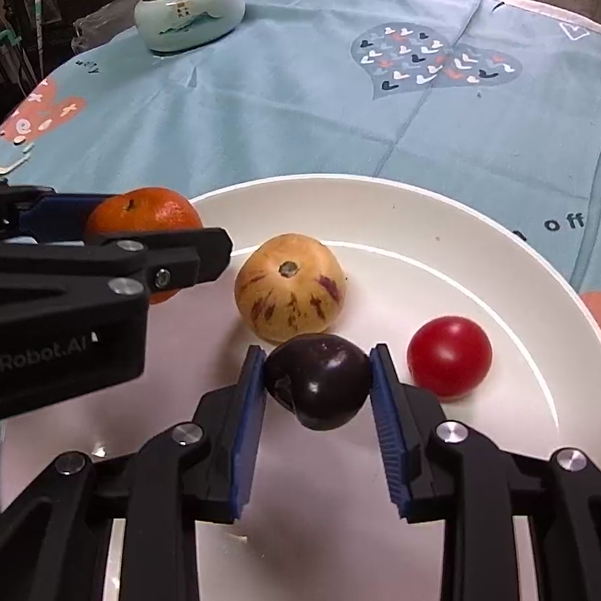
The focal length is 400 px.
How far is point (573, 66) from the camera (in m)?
0.32
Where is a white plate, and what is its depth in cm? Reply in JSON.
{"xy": [320, 586], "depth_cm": 11.2}
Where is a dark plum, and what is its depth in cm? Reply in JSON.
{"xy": [320, 376], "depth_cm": 10.3}
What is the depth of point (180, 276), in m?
0.11
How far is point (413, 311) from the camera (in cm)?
17.4
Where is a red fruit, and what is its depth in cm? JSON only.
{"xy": [448, 355], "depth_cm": 13.8}
